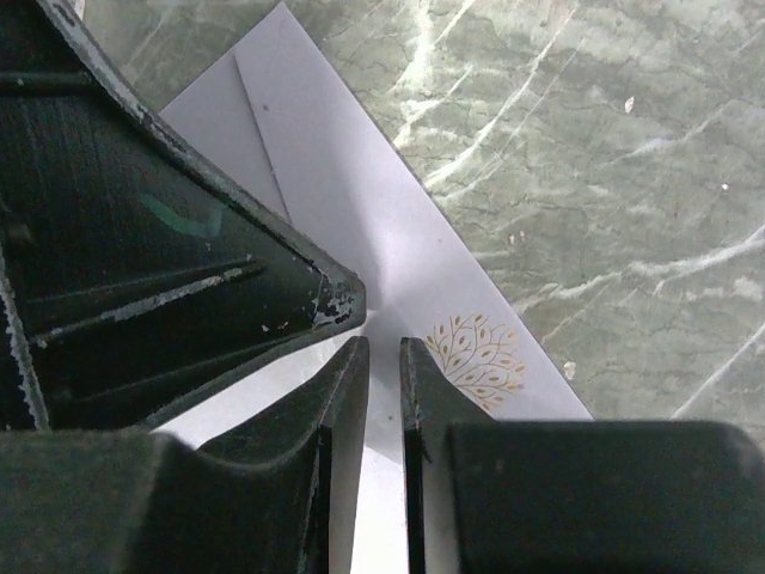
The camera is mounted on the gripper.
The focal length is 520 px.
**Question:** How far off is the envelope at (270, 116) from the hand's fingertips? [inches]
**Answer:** 2.8 in

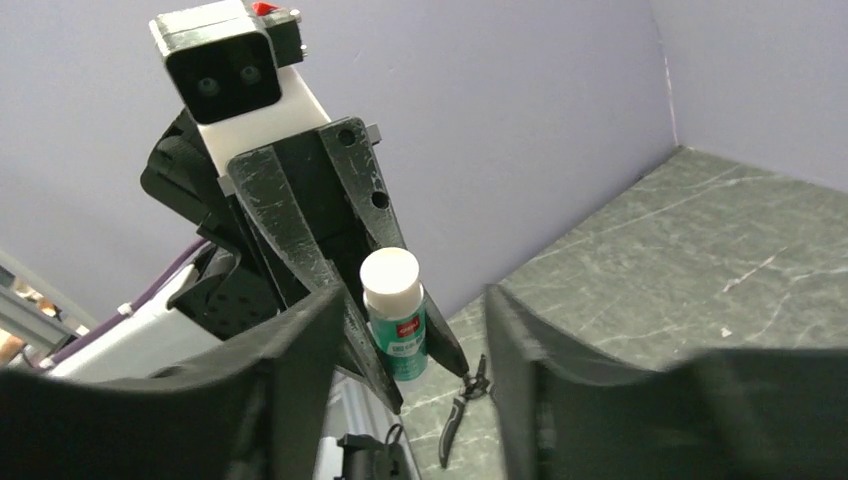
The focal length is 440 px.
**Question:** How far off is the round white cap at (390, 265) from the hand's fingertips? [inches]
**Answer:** 0.5 in

